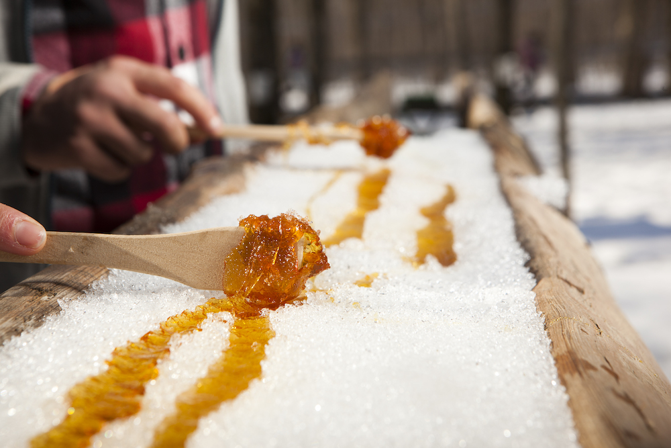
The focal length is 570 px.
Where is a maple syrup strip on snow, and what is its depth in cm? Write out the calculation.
Pixel: (437, 232)
Edge pixels: (423, 263), (447, 185)
Apparent span = sqrt((447 - 423)^2 + (263 - 185)^2) = 82 px
Actual span ≈ 4.9 cm
Depth = focal length * actual span / apparent span = 570 * 4.9 / 82 = 34.1 cm
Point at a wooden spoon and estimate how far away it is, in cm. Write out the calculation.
Pixel: (280, 132)
Edge pixels: (188, 132), (363, 133)
Apparent span = sqrt((363 - 188)^2 + (133 - 132)^2) = 175 px
Actual span ≈ 14.8 cm
Depth = focal length * actual span / apparent span = 570 * 14.8 / 175 = 48.2 cm
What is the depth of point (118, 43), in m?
0.49
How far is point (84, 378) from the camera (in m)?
0.22
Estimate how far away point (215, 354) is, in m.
0.24
